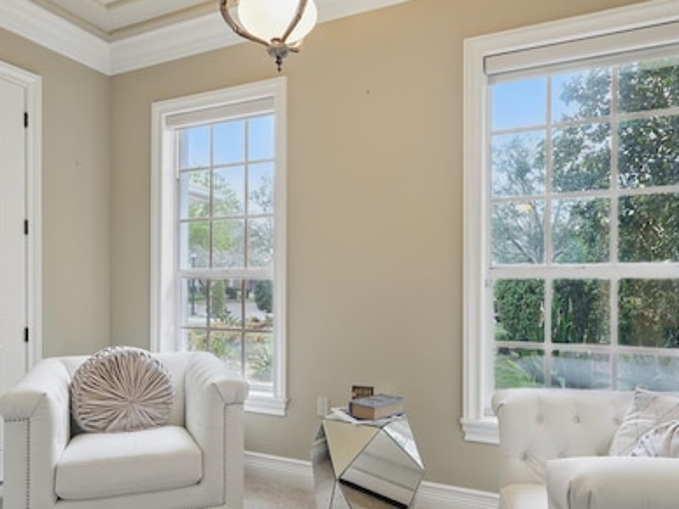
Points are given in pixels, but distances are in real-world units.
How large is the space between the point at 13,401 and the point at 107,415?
0.51m

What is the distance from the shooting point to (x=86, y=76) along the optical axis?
11.8 ft

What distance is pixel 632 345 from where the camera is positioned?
255cm

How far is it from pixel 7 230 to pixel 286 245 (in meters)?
1.57

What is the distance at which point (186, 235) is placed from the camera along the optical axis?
363 centimetres

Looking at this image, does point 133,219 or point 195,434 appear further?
point 133,219

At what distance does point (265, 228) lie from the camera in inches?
132

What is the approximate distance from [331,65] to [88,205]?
71.2 inches

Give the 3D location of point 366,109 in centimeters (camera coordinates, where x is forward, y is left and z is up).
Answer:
(300, -13, 76)

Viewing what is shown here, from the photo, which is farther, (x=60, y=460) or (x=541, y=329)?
(x=541, y=329)

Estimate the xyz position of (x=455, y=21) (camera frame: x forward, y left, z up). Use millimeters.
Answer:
(2840, -561, 1136)

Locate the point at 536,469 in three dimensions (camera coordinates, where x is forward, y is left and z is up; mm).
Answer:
(2031, -706, -781)

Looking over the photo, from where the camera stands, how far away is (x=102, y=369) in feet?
8.47

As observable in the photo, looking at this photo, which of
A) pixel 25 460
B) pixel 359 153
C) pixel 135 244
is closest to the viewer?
pixel 25 460

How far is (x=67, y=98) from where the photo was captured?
3453mm

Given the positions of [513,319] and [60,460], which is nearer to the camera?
[60,460]

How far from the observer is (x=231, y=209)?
3.47 metres

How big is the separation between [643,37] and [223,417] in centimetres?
244

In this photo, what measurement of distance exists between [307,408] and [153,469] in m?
1.02

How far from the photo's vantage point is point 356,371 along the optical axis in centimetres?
295

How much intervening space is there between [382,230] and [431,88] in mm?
743

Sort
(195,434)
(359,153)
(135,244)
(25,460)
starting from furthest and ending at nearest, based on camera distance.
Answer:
(135,244) → (359,153) → (195,434) → (25,460)

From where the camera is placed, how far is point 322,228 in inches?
121
